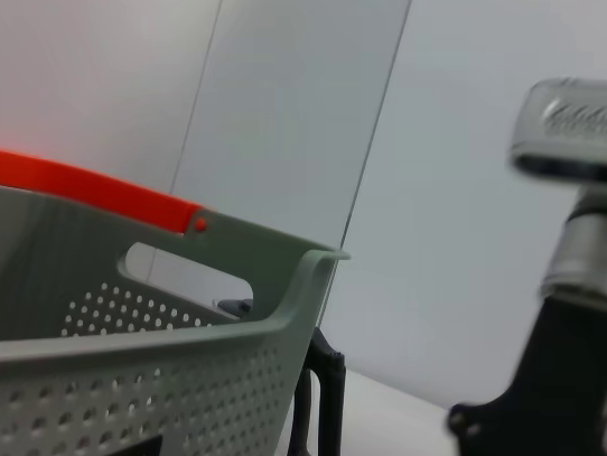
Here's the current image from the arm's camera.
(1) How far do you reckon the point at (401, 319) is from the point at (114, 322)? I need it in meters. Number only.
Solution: 0.521
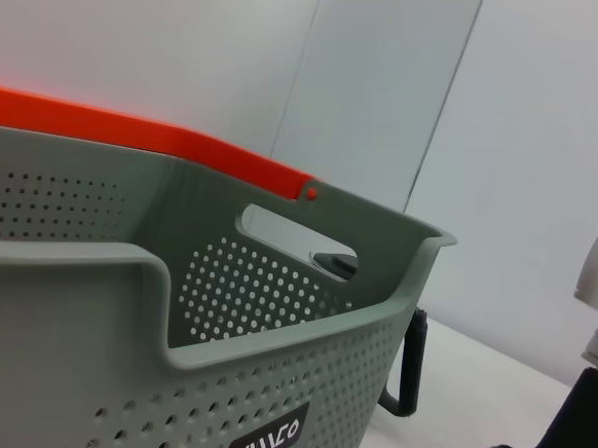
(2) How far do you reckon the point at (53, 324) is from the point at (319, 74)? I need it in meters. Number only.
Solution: 0.533
